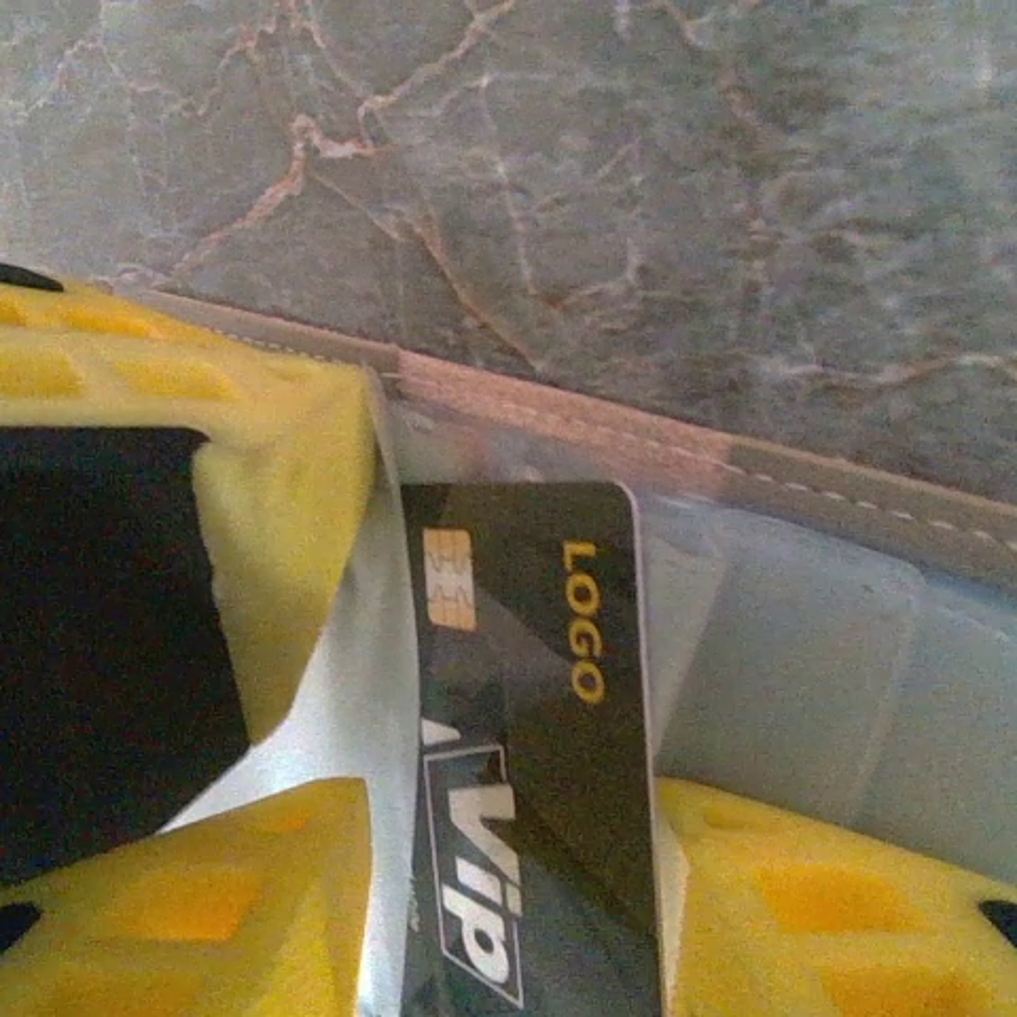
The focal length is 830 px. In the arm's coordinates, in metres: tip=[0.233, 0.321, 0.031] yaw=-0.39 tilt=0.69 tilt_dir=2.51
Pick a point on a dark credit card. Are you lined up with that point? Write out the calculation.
Dark credit card: pixel (530, 920)
Going straight down, the gripper lands at: (517, 801)
Offset right in the picture ≈ 0.003 m
Offset up in the picture ≈ -0.015 m
Picture right, in the arm's axes = (cos(yaw), sin(yaw)) = (cos(-0.39), sin(-0.39)) = (0.925, -0.380)
Picture up, in the arm's axes = (-sin(yaw), cos(yaw)) = (0.380, 0.925)
Move = offset right × picture right + offset up × picture up = 0.003 × (0.925, -0.380) + (-0.015) × (0.380, 0.925) = (-0.003, -0.015) m
New position = tip + move = (0.233, 0.321) + (-0.003, -0.015) = (0.230, 0.306) m
Distance to move = √((-0.003)² + (-0.015)²) = 0.015 m
Lined up (within 0.02 m)? 0.015 < 0.02, so yes
